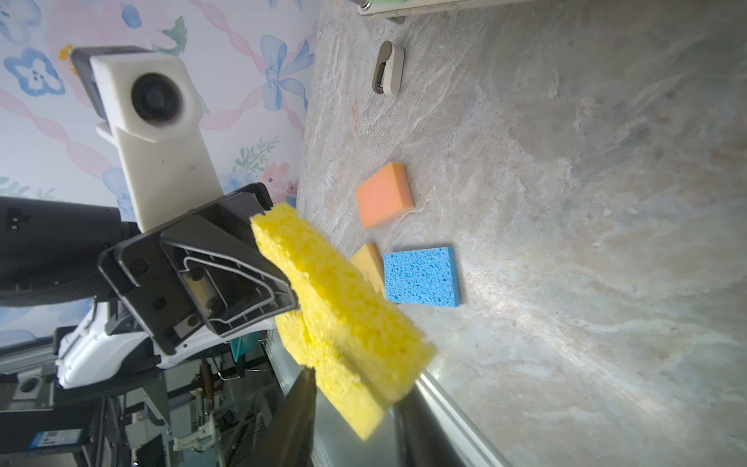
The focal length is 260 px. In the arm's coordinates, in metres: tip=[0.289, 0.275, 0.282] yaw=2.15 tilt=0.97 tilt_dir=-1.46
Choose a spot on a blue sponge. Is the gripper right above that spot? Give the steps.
Blue sponge: at (421, 281)
Going straight down, the gripper lands at: (565, 270)
Gap right in the image ≈ -0.165 m
Gap up in the image ≈ -0.041 m
Image right, in the arm's axes = (cos(yaw), sin(yaw)) = (cos(2.15), sin(2.15)) = (-0.547, 0.837)
Image up, in the arm's axes = (-sin(yaw), cos(yaw)) = (-0.837, -0.547)
Move = gap right × image right + gap up × image up = -0.165 × (-0.547, 0.837) + (-0.041) × (-0.837, -0.547) = (0.125, -0.116) m
Goal = tip + move = (0.289, 0.275) + (0.125, -0.116) = (0.414, 0.159) m
Length of the move = √(0.125² + (-0.116)²) = 0.171 m
Lined up (within 0.02 m)? 0.171 ≥ 0.02, so no
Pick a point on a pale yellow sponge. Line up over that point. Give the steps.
Pale yellow sponge: at (364, 326)
Going straight down, the gripper lands at: (565, 270)
Gap right in the image ≈ 0.008 m (as if seen from straight overhead; perspective puts the point's pixel left of the landing spot)
Gap up in the image ≈ 0.023 m (as if seen from straight overhead; perspective puts the point's pixel below the landing spot)
Image right, in the arm's axes = (cos(yaw), sin(yaw)) = (cos(2.15), sin(2.15)) = (-0.547, 0.837)
Image up, in the arm's axes = (-sin(yaw), cos(yaw)) = (-0.837, -0.547)
Move = gap right × image right + gap up × image up = 0.008 × (-0.547, 0.837) + 0.023 × (-0.837, -0.547) = (-0.024, -0.006) m
Goal = tip + move = (0.289, 0.275) + (-0.024, -0.006) = (0.265, 0.269) m
Length of the move = √((-0.024)² + (-0.006)²) = 0.025 m
Lined up already (within 0.02 m)? 0.025 ≥ 0.02, so no
